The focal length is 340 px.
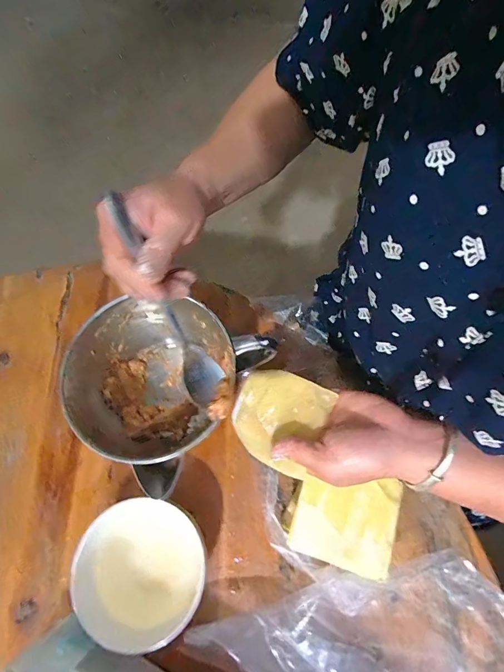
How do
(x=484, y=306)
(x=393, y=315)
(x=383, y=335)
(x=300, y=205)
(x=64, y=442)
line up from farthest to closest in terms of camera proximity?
(x=300, y=205) → (x=64, y=442) → (x=383, y=335) → (x=393, y=315) → (x=484, y=306)

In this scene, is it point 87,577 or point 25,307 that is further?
point 25,307

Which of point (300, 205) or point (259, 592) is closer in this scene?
point (259, 592)

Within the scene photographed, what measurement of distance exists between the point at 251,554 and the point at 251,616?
0.050 metres

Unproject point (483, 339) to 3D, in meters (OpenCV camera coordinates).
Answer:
(0.132, 0.002, 0.194)

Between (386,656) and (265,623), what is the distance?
0.368 ft

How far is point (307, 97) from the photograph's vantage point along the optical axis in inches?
12.38

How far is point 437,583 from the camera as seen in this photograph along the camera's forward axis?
333mm

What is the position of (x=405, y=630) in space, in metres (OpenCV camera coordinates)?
(0.144, 0.275, 0.319)

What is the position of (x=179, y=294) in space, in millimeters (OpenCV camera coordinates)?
(-56, -32, 261)

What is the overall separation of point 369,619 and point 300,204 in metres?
1.260

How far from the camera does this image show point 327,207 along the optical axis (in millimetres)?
1348

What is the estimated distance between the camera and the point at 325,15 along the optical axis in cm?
25.8

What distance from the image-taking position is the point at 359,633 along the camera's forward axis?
1.031ft

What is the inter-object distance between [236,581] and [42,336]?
0.370 metres

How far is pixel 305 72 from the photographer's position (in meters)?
0.292

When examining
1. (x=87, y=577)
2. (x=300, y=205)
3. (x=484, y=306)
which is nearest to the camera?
(x=484, y=306)

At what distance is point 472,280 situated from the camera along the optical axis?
0.628 feet

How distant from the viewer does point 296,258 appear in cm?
113.5

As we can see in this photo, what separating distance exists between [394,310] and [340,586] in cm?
28.1

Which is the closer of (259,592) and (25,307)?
(259,592)

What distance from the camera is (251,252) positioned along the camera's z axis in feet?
3.527

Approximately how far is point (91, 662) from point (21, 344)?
34.1 cm
